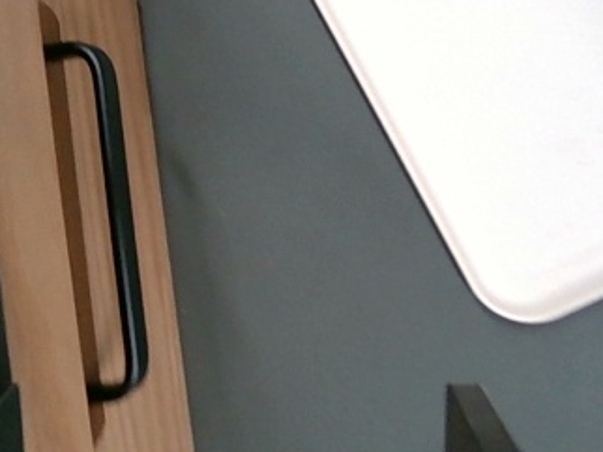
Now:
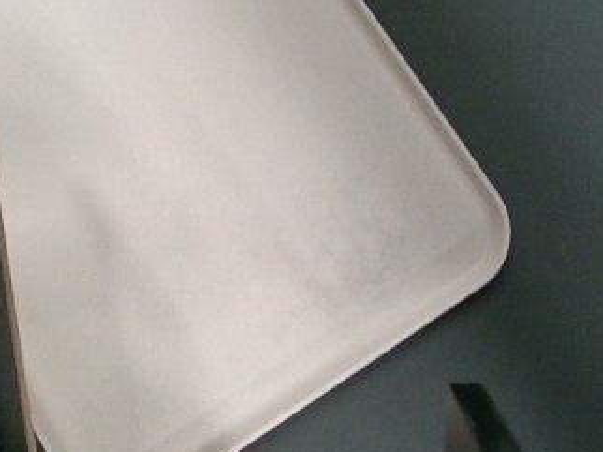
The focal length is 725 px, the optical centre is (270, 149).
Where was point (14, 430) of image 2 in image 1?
on the gripper
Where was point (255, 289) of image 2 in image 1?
out of view
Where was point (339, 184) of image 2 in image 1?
out of view
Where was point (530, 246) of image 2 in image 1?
out of view
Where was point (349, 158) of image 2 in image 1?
out of view
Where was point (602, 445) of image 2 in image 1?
out of view
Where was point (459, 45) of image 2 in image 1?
out of view
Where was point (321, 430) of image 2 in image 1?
out of view
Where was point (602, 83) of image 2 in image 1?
out of view
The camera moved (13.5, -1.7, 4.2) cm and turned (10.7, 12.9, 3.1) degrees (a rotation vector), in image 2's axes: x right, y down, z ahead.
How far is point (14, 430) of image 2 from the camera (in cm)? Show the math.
Same point in image 1: it moves with the camera, so can't triangulate
Depth by eye ≈ 12.1 cm
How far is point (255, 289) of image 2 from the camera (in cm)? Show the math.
Same point in image 1: out of view, so can't triangulate
Depth by eye ≈ 39.3 cm
